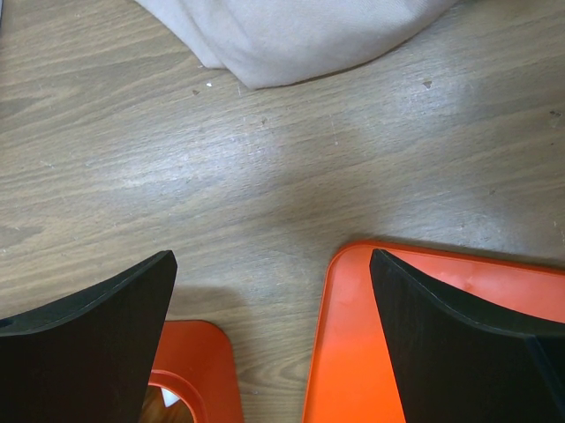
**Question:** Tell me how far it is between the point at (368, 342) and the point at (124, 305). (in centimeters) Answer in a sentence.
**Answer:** My estimate is 16.1 cm.

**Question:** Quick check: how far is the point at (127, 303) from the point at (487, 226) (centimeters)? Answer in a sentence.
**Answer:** It comes to 18.5 cm.

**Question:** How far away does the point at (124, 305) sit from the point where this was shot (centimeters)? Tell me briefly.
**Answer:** 10.2 cm or so.

